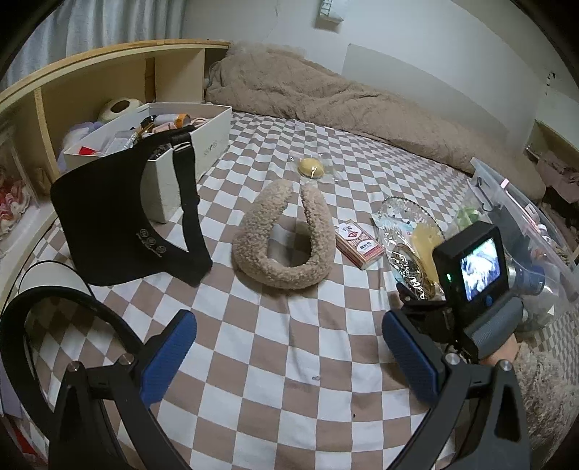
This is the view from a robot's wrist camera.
Query: Range to pixel (410, 109)? In cm, please. Digits only.
Result: 69
Query: Range to pixel (161, 349)? In cm, please. Digits only.
Result: 7
Query: Range to pixel (418, 362)? In cm, please. Digits only.
Result: 7
Query: Range to pixel (224, 354)? In cm, please. Digits only.
Result: 21
Query: Range to pixel (341, 136)? In cm, please. Digits only.
Result: 62
Query: Range to pixel (286, 421)? In cm, please. Digits only.
Result: 17
